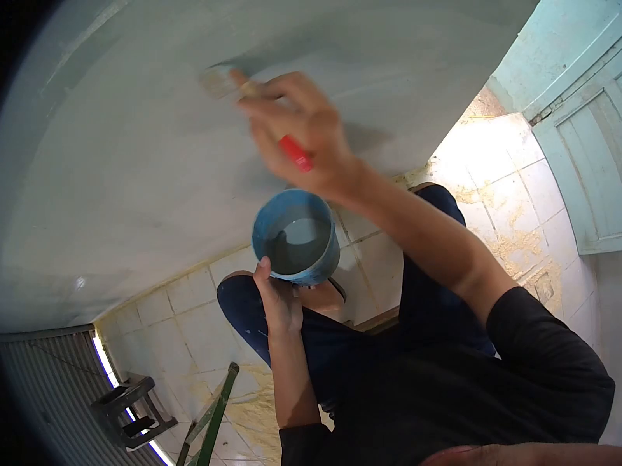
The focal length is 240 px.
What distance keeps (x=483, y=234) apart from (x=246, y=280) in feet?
3.03

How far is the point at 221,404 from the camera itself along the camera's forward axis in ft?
2.15

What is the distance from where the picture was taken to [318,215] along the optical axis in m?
0.47

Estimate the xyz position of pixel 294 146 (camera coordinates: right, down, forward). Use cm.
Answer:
(-1.5, -7.2, 19.2)

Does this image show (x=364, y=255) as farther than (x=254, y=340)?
Yes

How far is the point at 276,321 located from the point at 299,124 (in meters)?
0.29

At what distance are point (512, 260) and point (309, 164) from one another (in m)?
1.05

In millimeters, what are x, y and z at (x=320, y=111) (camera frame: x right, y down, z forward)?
(5, -105, 187)

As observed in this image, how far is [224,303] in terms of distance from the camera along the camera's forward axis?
428mm

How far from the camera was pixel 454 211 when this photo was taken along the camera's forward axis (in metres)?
0.34

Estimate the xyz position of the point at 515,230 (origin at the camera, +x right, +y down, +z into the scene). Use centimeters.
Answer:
(90.0, -1.3, 77.4)

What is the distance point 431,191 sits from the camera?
344 mm

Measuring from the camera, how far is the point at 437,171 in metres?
0.88

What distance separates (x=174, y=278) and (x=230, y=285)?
0.75 metres

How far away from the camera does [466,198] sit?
0.84 metres

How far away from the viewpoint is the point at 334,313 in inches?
30.65

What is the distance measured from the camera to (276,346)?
356 millimetres

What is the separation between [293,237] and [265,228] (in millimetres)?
76

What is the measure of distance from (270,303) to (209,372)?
915 millimetres
